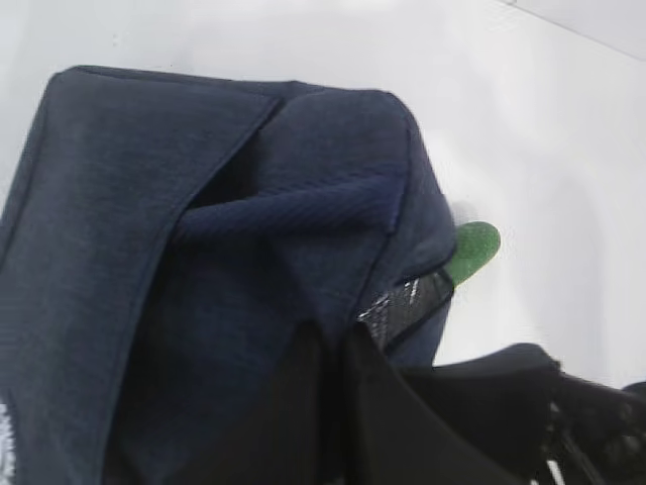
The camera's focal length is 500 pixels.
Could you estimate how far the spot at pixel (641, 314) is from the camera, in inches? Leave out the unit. 23
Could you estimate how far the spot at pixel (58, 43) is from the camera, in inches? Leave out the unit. 12
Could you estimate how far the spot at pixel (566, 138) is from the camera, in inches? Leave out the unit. 21
